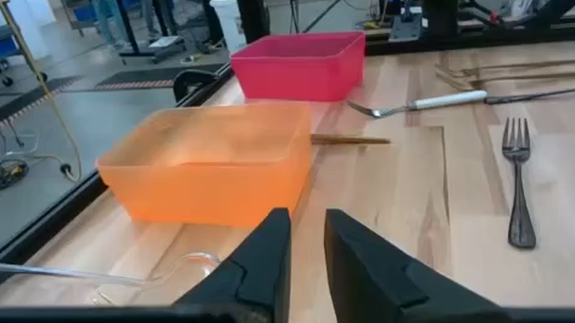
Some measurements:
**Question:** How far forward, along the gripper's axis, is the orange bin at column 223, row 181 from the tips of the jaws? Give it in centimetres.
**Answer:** That'd be 20.2 cm.

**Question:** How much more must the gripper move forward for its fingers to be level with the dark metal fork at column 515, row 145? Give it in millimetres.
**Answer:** 264 mm more.

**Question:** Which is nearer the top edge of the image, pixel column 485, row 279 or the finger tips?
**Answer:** The finger tips are closer to the top edge than pixel column 485, row 279.

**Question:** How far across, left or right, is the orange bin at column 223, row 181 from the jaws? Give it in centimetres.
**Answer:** Close to 5.0 cm left.

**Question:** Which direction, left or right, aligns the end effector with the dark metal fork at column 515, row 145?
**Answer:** Right, I think.

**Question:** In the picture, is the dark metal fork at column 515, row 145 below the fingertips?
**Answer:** No.

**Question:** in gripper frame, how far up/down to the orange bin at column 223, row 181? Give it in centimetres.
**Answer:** The up/down move of the end effector in its own frame that lines it up with the orange bin at column 223, row 181 is 7.5 cm down.

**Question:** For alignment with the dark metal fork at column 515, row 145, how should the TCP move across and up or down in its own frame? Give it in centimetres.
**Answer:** The gripper should go 22.5 cm right and 6.5 cm down.

